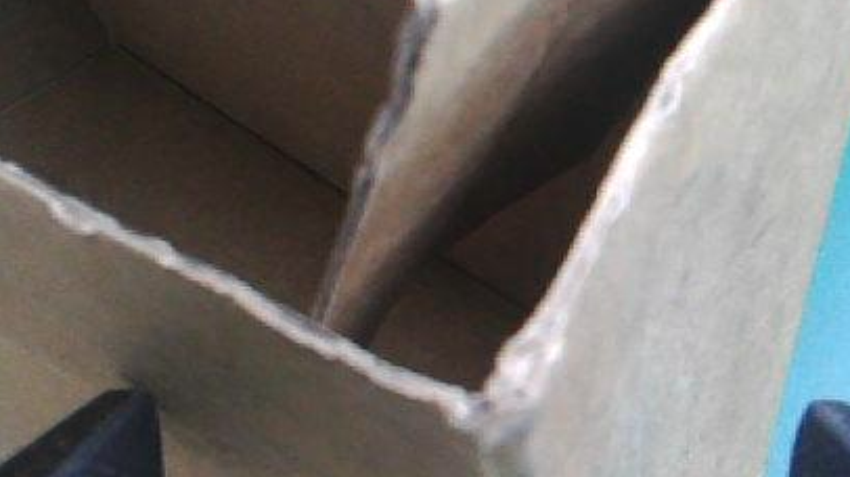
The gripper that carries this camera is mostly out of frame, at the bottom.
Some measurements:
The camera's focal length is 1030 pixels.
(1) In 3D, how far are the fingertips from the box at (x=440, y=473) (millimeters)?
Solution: That's about 34 millimeters.
